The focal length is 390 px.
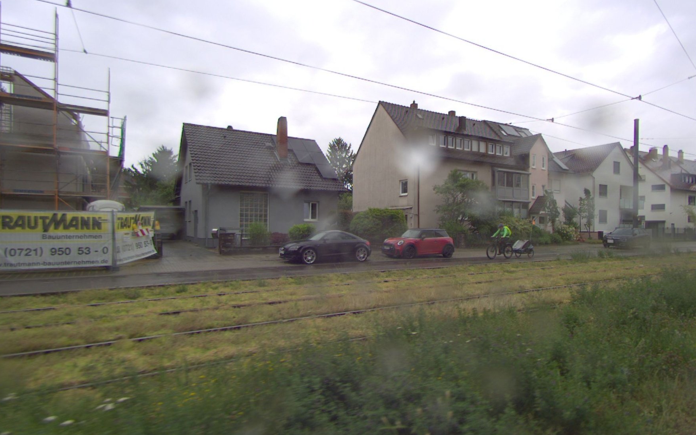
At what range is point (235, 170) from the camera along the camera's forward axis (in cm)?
2379

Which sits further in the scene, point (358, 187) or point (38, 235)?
point (358, 187)

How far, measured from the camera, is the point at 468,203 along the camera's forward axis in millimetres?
29748

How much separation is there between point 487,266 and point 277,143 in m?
17.8

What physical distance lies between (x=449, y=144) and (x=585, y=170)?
21078mm

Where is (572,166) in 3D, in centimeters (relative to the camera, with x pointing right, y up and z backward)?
(2639, 579, -4603)

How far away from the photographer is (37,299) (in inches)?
298

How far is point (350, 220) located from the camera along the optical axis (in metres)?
24.2

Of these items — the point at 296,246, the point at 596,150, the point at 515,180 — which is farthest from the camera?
the point at 596,150

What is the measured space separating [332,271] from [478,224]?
64.2 ft

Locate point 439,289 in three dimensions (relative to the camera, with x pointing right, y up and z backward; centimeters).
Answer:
(212, -159, -899)

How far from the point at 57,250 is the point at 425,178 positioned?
2466 cm

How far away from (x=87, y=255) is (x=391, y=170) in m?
24.1

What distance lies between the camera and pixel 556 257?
16751 mm

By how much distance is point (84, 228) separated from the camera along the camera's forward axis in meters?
12.9

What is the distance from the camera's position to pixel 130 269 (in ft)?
41.9

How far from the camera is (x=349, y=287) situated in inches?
365

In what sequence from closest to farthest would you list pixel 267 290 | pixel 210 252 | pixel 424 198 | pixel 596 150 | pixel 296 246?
1. pixel 267 290
2. pixel 296 246
3. pixel 210 252
4. pixel 424 198
5. pixel 596 150

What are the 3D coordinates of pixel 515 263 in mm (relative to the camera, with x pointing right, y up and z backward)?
(6349, -1673, -14824)

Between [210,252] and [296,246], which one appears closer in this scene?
[296,246]

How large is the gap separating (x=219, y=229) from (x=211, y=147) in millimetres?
7920

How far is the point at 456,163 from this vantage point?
108 feet

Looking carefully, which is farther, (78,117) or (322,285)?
(78,117)
